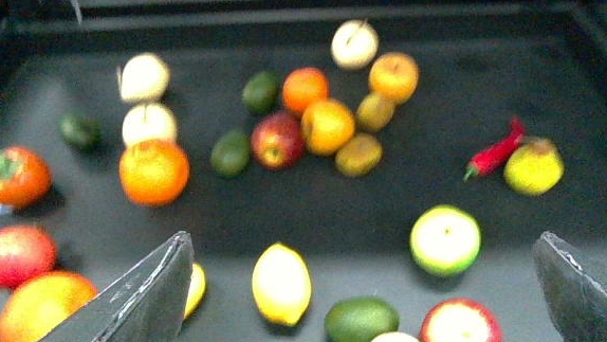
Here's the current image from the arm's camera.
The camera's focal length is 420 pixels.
**Question:** I'm curious how wide the lemon located at (281, 286) is. Round it.
**Answer:** The lemon located at (281, 286) has a width of 3 inches.

**Question:** I'm curious how wide the green apple located at (446, 233) is. Round it.
**Answer:** The green apple located at (446, 233) has a width of 3 inches.

**Question:** From the camera's point of view, which is nearer: the red apple located at (460, 335) or the green apple located at (446, 233)?
**Answer:** Of the red apple located at (460, 335) and the green apple located at (446, 233), the shallower in depth is the red apple.

**Question:** The lemon located at (281, 286) or the black shelf tray located at (606, 138), farther from camera?
**Answer:** Between the black shelf tray located at (606, 138) and the lemon located at (281, 286), the one that lies farther from the camera is the black shelf tray.

